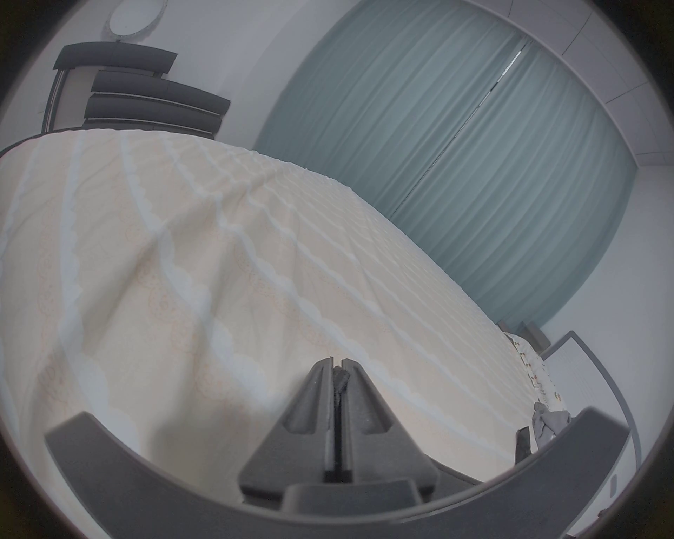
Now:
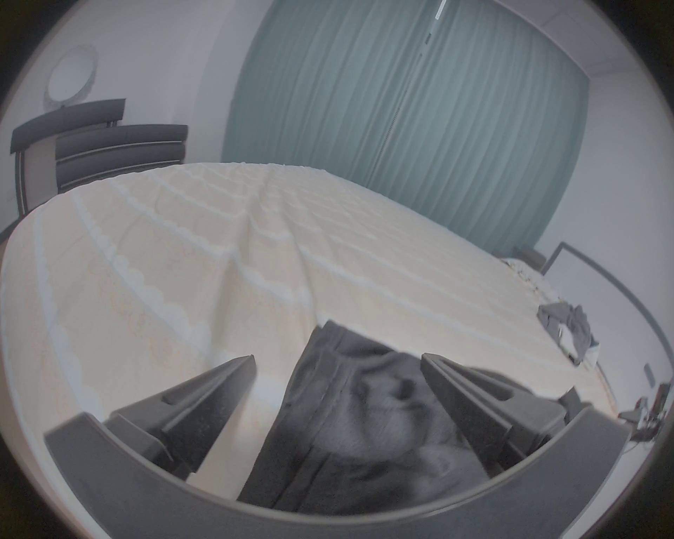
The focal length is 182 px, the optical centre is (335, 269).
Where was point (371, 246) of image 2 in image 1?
[368, 331]
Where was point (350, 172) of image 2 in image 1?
[377, 198]
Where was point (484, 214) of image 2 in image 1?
[502, 281]
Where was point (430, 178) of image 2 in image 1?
[458, 228]
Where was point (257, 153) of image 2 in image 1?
[290, 151]
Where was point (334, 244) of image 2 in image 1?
[301, 322]
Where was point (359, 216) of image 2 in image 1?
[369, 261]
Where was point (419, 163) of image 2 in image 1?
[451, 210]
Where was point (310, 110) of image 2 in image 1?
[355, 123]
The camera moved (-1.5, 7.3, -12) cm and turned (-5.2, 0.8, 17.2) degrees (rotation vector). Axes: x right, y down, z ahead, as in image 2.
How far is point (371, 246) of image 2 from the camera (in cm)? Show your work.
Match in image 1: (368, 331)
Lens distortion: small
Without the rotation = (368, 331) rotated by (5.2, -0.8, -17.2) degrees = (379, 301)
Parallax in y = 301 - 246 = 55 px
Pixels from centre = 301 - 269 = 32 px
Depth = (focal length × move down - pixels from centre × move ahead) / parallax = (182 × 7.3 - 32 × (-12)) / 55 = (1328.6 - (-384)) / 55 = 1712.6 / 55 = 31.1 cm
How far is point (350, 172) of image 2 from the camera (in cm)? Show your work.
Match in image 1: (377, 198)
Lens distortion: too large to triangulate
Estimated depth ≈ 141.7 cm
